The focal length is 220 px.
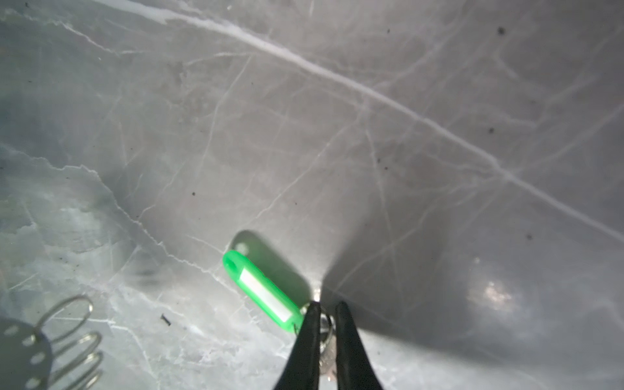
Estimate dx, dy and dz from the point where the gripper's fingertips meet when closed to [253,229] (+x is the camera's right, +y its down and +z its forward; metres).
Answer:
(-0.034, -0.033, 0.009)

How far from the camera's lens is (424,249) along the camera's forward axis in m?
0.08

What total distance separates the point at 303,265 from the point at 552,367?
0.09 metres

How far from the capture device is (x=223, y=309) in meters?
0.12

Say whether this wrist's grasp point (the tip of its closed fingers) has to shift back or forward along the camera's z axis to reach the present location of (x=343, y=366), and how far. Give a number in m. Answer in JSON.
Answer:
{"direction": "back", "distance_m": 0.027}

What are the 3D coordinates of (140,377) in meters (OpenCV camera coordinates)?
(-0.132, 0.127, 0.159)

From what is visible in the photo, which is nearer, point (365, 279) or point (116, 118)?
point (365, 279)

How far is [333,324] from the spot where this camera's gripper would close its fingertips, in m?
0.008

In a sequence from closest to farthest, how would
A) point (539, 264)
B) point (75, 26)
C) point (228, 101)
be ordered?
point (539, 264)
point (228, 101)
point (75, 26)

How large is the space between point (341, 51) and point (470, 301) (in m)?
0.10

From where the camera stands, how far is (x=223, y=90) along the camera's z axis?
0.10 m

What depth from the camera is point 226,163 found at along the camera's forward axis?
103 mm

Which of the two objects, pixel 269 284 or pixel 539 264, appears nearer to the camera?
pixel 539 264

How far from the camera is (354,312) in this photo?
0.310 feet

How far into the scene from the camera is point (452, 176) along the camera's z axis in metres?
0.07

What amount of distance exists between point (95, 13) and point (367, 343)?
8.02 inches

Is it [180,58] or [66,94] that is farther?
[66,94]

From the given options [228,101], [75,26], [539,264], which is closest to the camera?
[539,264]

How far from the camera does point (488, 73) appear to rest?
0.07 meters

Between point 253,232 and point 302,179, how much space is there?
0.04m

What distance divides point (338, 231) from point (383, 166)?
0.03 metres

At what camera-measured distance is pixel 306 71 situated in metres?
0.08

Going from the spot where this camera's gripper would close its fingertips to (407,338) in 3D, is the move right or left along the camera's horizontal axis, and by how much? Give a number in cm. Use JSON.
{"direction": "right", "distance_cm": 3.4}

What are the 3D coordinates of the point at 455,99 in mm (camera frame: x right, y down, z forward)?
(43, -27, 70)

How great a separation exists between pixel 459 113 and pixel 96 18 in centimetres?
18.0

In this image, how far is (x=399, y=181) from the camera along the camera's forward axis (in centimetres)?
8.0

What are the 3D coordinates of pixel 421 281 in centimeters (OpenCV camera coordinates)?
(3.8, 3.2, 8.3)
